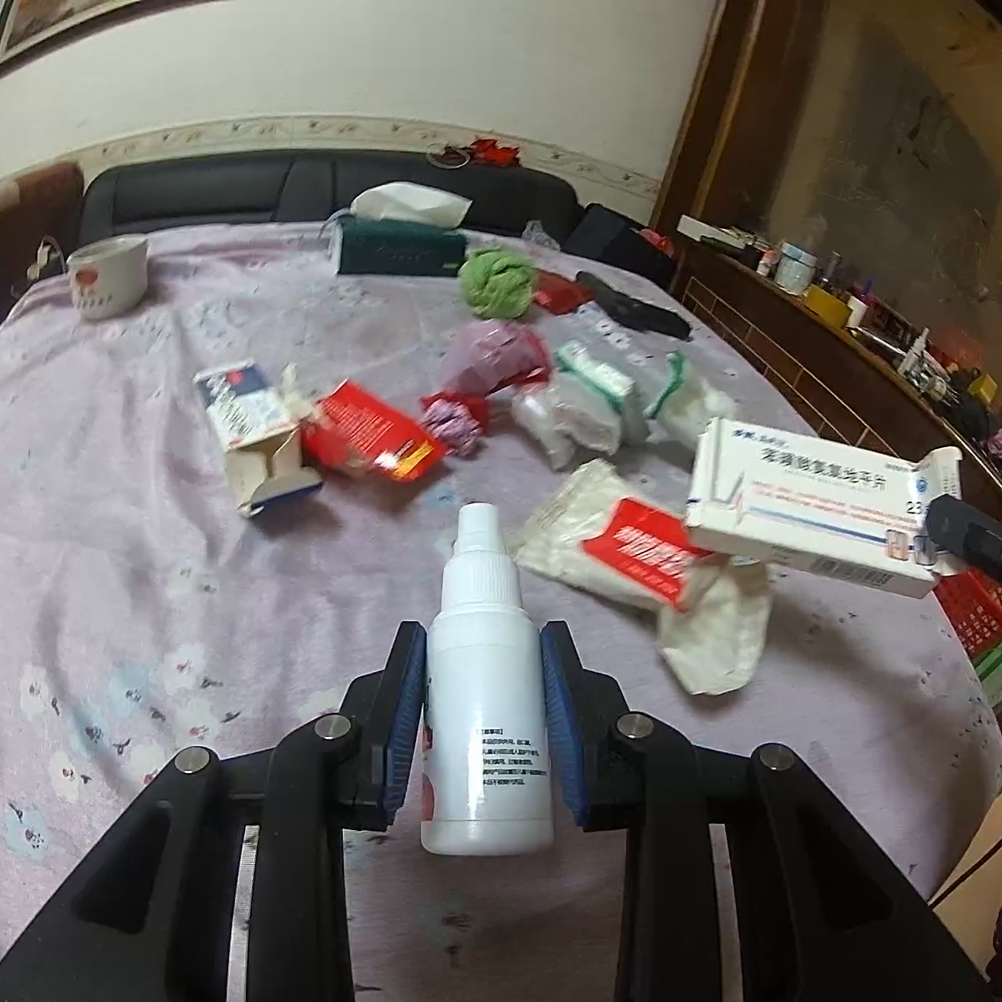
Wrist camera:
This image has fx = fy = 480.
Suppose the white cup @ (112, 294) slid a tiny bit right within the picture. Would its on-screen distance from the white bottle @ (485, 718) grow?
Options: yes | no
no
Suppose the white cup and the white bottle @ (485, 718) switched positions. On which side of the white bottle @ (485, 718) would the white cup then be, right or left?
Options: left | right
right
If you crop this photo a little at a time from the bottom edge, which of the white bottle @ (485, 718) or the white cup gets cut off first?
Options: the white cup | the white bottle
the white bottle
